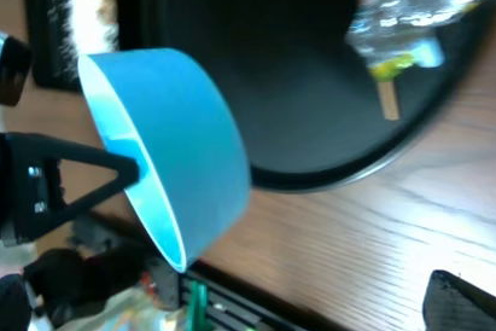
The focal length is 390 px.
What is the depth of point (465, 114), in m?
0.28
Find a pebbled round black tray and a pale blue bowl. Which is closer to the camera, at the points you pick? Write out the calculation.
Pebbled round black tray: at (250, 6), depth ≈ 38.2 cm
Pale blue bowl: at (164, 122), depth ≈ 16.3 cm
Comparison: 16.3 < 38.2
Closer to the camera: pale blue bowl
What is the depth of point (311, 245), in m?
0.39
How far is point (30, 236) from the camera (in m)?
0.23
